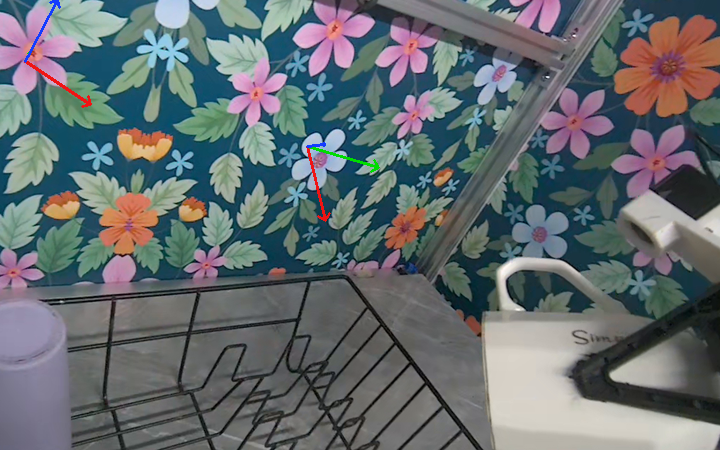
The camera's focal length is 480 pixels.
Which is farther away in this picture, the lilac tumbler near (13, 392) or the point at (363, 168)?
the point at (363, 168)
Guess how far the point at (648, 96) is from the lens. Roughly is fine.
approximately 0.74 m
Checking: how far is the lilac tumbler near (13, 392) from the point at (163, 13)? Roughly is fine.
approximately 0.34 m
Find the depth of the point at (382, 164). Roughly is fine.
approximately 0.75 m
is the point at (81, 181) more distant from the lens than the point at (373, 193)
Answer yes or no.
no
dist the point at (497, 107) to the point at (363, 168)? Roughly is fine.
approximately 0.25 m
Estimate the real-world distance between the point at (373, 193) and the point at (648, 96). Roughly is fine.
approximately 0.38 m
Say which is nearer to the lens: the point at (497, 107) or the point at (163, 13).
the point at (163, 13)
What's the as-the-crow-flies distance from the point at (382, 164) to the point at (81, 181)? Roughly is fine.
approximately 0.43 m
